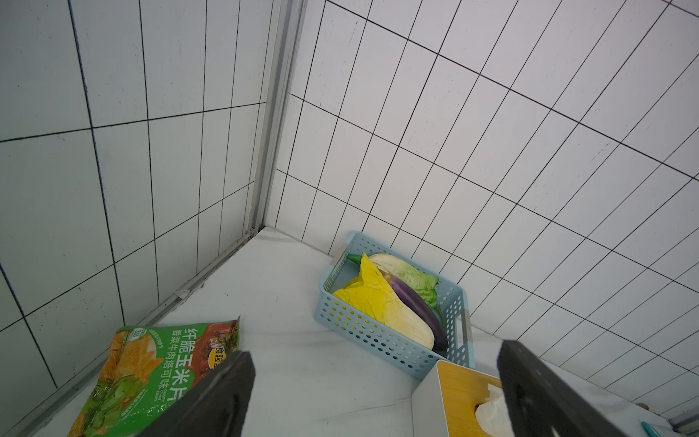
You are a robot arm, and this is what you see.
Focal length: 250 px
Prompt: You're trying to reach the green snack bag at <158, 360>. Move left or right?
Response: left

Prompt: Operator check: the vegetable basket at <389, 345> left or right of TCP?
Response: right

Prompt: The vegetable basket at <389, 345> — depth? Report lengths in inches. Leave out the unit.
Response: 16.6

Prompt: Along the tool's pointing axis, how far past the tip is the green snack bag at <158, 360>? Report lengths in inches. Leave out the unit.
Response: 5.2

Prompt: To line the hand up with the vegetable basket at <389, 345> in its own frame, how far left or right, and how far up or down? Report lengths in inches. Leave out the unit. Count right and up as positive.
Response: [1.9, -11.1]

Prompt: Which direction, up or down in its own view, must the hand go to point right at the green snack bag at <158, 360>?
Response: down

